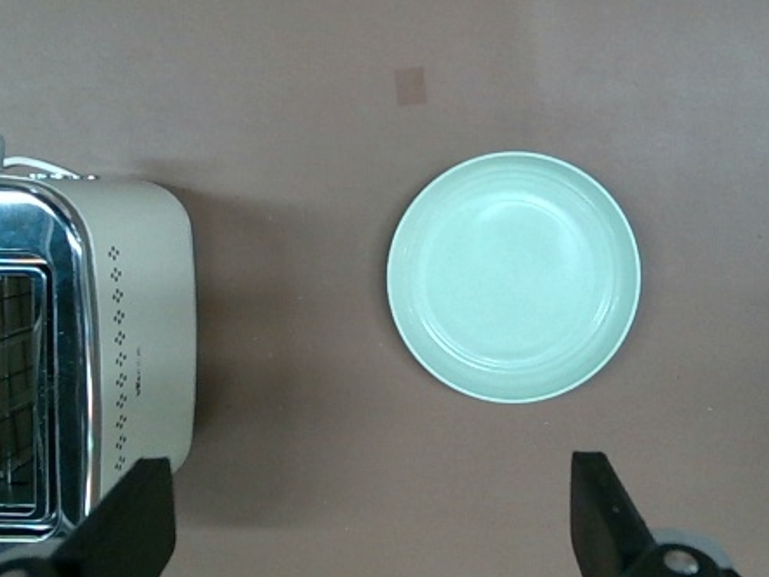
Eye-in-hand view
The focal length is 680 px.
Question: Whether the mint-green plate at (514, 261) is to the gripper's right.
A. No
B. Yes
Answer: B

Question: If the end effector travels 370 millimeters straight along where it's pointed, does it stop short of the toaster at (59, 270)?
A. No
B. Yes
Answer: A

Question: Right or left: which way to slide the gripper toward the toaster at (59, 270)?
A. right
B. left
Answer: B

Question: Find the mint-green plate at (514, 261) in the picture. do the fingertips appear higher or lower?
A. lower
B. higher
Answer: A

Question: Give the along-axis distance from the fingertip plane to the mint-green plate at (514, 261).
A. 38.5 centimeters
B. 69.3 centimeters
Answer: A

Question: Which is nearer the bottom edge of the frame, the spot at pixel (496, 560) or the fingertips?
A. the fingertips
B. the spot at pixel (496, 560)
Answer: B

